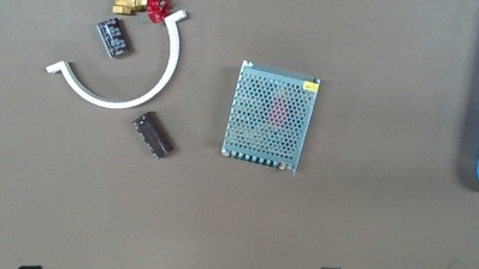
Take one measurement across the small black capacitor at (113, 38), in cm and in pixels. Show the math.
True size ≈ 4.7 cm
Edge pixels: (106, 21), (121, 55)
Size in the image = √((121 - 106)² + (55 - 21)²) = 37 px
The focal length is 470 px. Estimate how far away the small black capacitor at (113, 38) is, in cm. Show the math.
Depth = focal length · true size / size in the image = 470 · 4.7 / 37 = 59.7 cm
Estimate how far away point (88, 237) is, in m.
0.68
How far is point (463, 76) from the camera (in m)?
0.60
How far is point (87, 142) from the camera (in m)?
0.65
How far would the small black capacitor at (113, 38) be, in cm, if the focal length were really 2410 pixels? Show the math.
Depth = focal length · true size / size in the image = 2410 · 4.7 / 37 = 306.1 cm
